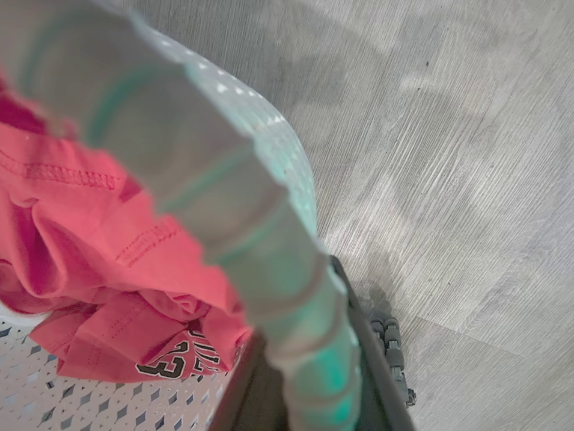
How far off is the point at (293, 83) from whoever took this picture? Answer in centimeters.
35.2 centimeters

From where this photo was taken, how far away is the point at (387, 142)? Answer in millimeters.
350 millimeters

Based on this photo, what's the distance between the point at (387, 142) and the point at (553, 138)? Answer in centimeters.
18.3 centimeters

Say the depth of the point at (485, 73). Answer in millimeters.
299 millimeters

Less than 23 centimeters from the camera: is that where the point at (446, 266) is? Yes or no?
no

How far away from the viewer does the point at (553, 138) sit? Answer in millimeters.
304 millimeters

